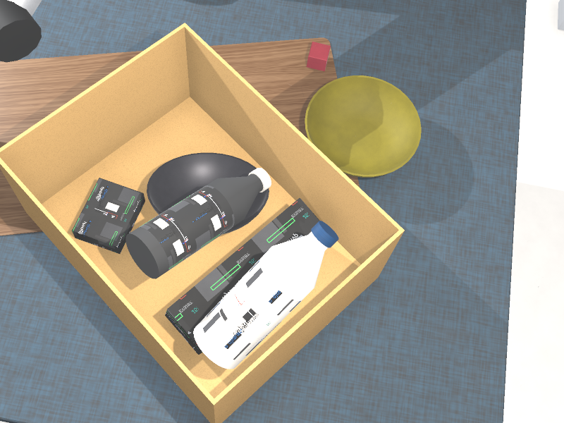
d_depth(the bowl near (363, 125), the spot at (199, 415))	18.8 centimeters.
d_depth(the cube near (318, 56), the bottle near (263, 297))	32.5 centimeters.
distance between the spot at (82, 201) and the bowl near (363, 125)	43.1 centimeters.
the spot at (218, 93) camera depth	103.5 centimeters.
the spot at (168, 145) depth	109.2 centimeters.
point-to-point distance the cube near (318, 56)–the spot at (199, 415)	56.2 centimeters.
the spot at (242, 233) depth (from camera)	104.2 centimeters.
